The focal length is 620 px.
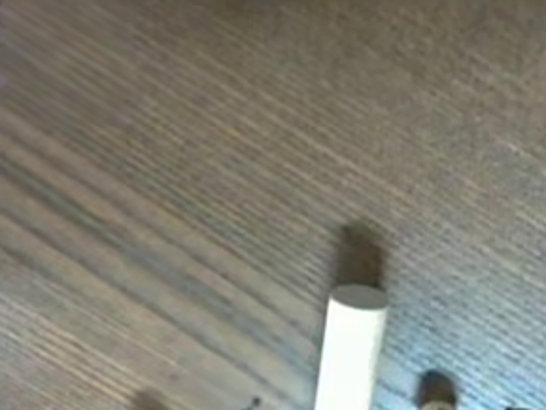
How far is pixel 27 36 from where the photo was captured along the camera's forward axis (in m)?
0.171

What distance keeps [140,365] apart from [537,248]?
4.55 inches

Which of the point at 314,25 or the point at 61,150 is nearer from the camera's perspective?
the point at 314,25

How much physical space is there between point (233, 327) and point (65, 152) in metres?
0.066

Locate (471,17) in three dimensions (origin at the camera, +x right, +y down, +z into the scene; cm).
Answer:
(4.8, -4.5, 14.4)

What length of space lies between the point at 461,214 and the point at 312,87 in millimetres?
50

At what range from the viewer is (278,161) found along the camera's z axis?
161 mm

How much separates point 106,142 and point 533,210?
0.113 meters

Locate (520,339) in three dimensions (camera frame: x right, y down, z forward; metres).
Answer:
(0.066, 0.036, 0.155)

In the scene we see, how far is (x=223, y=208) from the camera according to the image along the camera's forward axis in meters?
0.167

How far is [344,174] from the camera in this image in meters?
0.158

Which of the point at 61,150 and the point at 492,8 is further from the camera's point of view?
the point at 61,150

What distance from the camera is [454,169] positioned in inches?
5.93

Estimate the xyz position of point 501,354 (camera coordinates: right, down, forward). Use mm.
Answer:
(61, 40, 157)

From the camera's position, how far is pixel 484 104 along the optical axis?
146 mm

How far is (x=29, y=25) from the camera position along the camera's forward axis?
170 mm

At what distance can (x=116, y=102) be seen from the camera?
16.8 cm

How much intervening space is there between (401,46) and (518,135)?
0.036m

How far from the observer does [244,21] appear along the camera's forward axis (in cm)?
15.7

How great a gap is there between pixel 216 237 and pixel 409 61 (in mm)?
68
